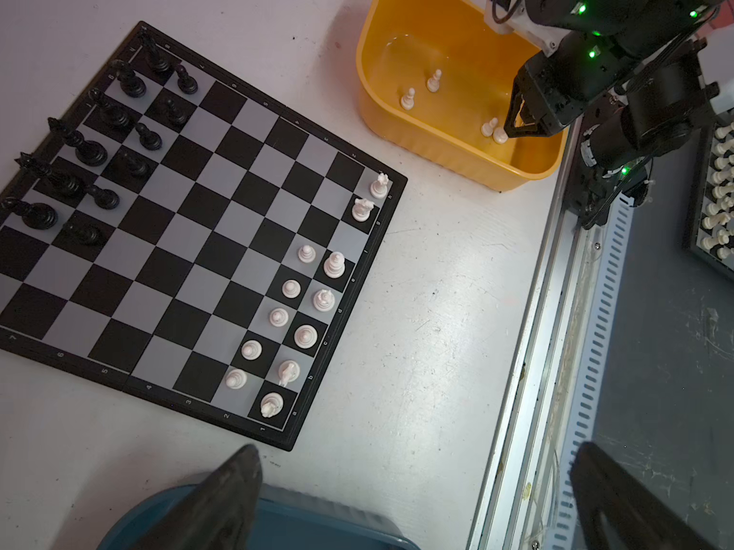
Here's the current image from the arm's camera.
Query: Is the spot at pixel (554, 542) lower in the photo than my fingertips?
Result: yes
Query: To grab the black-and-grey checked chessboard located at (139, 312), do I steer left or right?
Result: left
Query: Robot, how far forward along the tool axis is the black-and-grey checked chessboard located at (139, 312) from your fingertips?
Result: around 171 mm
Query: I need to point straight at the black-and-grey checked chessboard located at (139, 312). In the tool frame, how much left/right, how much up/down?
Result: 226 mm left, 54 mm down
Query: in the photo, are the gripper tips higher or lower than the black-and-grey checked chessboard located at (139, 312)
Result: lower
